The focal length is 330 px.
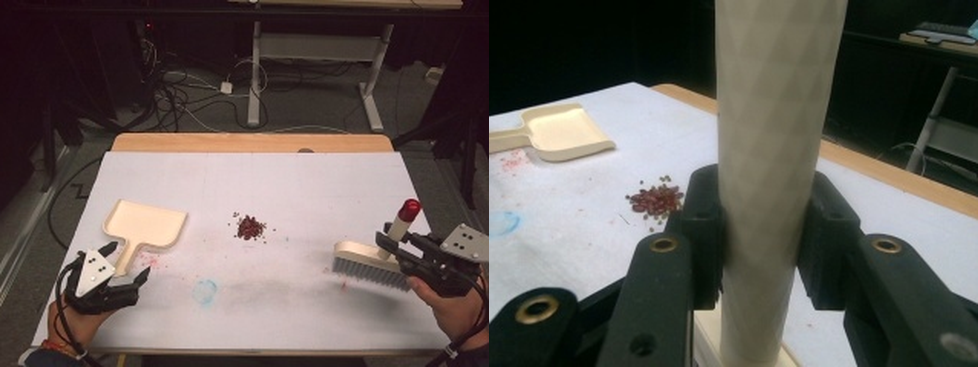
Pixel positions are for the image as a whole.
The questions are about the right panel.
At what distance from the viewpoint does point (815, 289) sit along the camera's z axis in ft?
0.271

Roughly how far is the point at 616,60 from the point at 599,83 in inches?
4.78

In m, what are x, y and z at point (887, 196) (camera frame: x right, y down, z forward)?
(0.197, 0.017, 0.429)

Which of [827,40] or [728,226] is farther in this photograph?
[728,226]

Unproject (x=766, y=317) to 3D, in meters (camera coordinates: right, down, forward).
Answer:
(0.010, 0.041, 0.102)

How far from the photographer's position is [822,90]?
0.066 metres

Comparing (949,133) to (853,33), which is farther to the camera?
(949,133)

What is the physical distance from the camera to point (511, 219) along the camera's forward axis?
348mm

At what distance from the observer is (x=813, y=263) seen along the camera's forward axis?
8.1cm

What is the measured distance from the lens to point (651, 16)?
142.5 cm

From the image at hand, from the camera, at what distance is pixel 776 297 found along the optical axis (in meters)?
0.097

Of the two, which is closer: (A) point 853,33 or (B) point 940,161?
(A) point 853,33

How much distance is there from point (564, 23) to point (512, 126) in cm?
80.0

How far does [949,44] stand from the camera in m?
1.004

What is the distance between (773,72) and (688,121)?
0.537 metres

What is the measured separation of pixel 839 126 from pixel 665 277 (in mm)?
2085

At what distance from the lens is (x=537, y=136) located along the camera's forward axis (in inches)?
19.71
